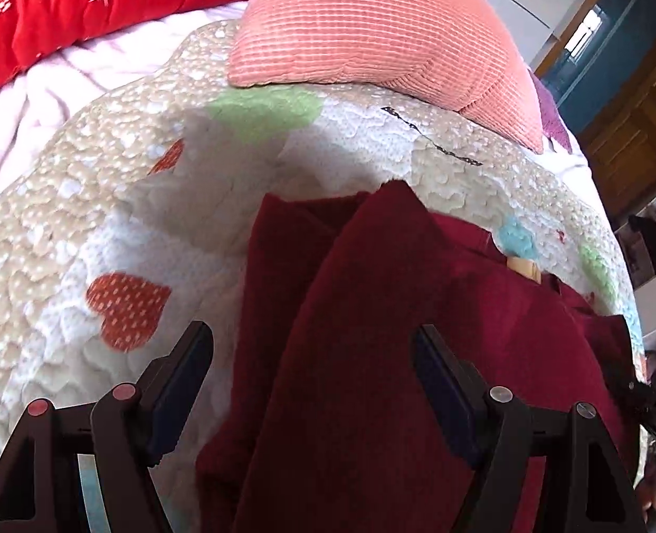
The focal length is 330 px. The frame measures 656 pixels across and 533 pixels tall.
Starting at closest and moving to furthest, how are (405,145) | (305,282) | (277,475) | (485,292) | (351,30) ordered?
(277,475), (305,282), (485,292), (351,30), (405,145)

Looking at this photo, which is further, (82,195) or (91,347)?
(82,195)

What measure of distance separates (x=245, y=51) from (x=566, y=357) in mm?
326

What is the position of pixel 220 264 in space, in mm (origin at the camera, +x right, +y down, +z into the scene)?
(-58, -1, 171)

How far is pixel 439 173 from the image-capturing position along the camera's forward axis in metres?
0.266

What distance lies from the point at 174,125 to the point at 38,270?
14.2cm

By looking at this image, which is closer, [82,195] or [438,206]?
[82,195]

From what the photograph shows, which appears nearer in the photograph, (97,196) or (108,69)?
(97,196)

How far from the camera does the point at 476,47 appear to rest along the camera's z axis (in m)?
0.254

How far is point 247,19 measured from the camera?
0.211m

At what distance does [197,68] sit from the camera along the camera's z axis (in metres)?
0.240

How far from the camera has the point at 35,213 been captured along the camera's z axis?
136 mm

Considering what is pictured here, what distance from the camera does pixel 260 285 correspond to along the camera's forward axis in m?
0.151

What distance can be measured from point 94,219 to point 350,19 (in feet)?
0.789

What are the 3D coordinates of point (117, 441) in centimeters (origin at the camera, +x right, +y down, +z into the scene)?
(-4.5, 3.9, 5.3)

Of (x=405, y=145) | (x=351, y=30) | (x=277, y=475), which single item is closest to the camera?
(x=277, y=475)

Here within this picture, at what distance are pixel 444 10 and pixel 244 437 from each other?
360 mm

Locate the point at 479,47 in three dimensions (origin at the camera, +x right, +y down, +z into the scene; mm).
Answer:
(161, -222, 254)

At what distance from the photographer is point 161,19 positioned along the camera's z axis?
0.281 meters

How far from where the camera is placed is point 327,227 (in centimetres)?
17.2

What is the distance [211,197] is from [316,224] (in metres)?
0.072

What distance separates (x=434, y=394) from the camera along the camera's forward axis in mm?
93

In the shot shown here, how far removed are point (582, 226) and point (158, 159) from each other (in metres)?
0.501
